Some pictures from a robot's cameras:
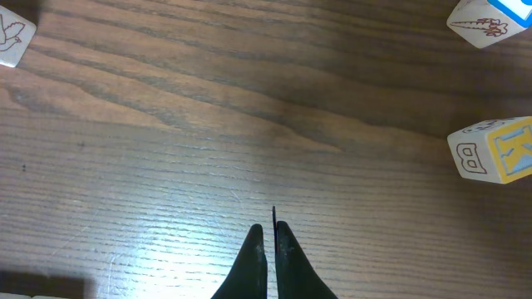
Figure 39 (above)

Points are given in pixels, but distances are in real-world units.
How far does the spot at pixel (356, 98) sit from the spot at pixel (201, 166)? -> About 4.3 inches.
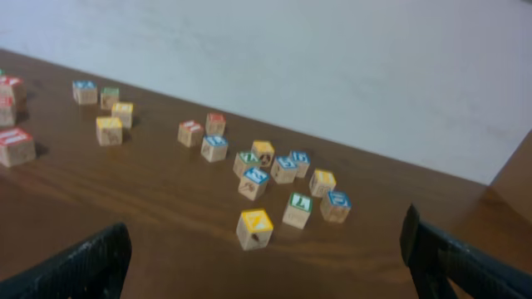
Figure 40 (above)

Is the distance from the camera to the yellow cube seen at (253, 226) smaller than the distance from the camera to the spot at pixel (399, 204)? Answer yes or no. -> Yes.
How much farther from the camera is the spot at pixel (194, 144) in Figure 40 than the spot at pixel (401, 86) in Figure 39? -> 11.2 inches.
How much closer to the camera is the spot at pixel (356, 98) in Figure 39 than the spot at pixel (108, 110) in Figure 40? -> 12.4 inches.
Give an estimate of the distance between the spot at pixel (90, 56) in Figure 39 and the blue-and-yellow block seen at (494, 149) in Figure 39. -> About 9.6 inches.
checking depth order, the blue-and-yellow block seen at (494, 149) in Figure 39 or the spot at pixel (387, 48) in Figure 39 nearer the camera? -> The blue-and-yellow block seen at (494, 149) in Figure 39.
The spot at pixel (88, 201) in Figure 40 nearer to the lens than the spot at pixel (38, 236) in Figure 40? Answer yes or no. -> No.
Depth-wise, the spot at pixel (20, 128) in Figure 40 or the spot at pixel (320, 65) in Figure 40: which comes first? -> The spot at pixel (20, 128) in Figure 40.
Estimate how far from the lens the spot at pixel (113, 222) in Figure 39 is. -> About 6.6 inches.
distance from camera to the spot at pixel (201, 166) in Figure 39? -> About 6.7 inches.
